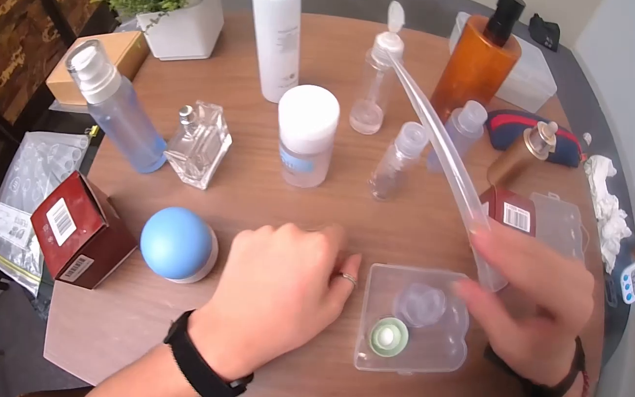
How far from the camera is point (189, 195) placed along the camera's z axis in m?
0.29

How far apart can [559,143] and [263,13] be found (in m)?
0.45

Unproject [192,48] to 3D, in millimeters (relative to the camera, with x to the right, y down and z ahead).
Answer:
(-160, -198, 334)

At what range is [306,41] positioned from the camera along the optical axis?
0.37 meters

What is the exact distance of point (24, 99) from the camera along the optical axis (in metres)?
0.63

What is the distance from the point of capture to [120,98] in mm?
208

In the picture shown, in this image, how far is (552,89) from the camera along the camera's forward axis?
0.33m

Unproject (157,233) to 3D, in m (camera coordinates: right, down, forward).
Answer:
(-0.129, 0.030, 0.219)

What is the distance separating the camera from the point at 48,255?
0.18 meters

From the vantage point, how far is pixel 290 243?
7.53 inches

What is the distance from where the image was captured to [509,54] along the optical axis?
0.790ft

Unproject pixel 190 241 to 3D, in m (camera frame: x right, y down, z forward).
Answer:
(-0.102, 0.036, 0.225)

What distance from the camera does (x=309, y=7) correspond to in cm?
167.1

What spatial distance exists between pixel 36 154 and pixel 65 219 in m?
0.20
